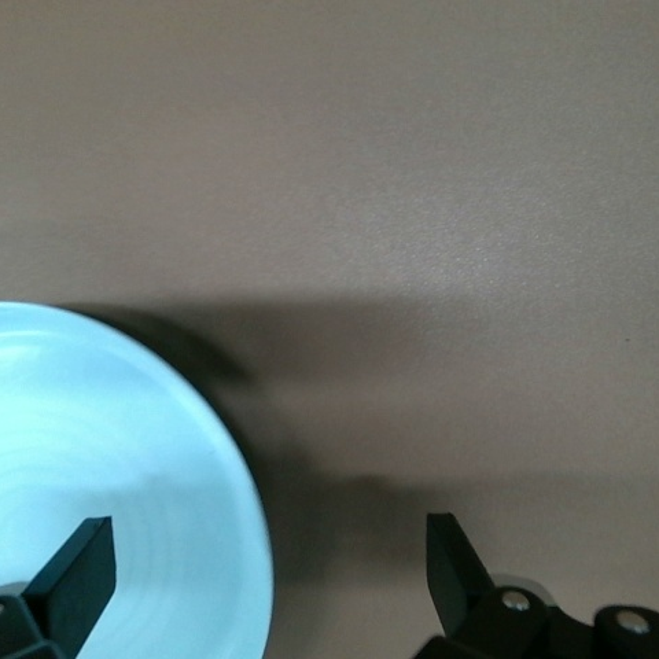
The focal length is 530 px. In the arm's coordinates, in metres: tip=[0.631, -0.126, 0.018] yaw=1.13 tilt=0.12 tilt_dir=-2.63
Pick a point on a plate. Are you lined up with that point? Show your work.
Plate: at (19, 419)
Where the gripper would land: (282, 494)
Offset right in the image ≈ -0.098 m
Offset up in the image ≈ 0.027 m
Image right, in the arm's axes = (cos(yaw), sin(yaw)) = (cos(1.13), sin(1.13)) = (0.427, 0.904)
Image up, in the arm's axes = (-sin(yaw), cos(yaw)) = (-0.904, 0.427)
Move = offset right · image right + offset up · image up = -0.098 · (0.427, 0.904) + 0.027 · (-0.904, 0.427) = (-0.066, -0.077) m
Target = tip + move = (0.631, -0.126) + (-0.066, -0.077) = (0.565, -0.203) m
Distance to move = √((-0.066)² + (-0.077)²) = 0.101 m
Lined up (within 0.02 m)? 0.101 ≥ 0.02, so no
